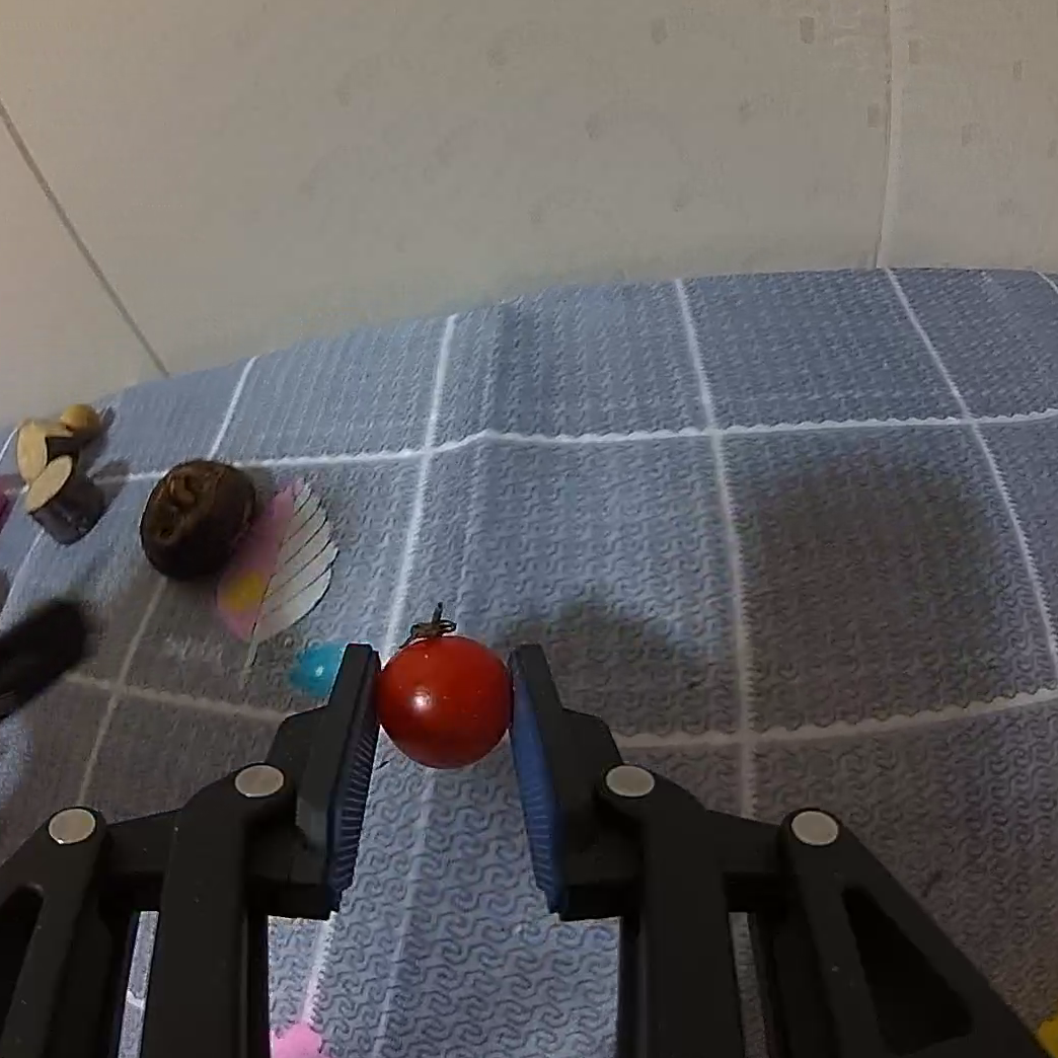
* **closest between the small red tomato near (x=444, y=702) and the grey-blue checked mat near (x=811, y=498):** the small red tomato
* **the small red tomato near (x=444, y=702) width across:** 2.6 cm
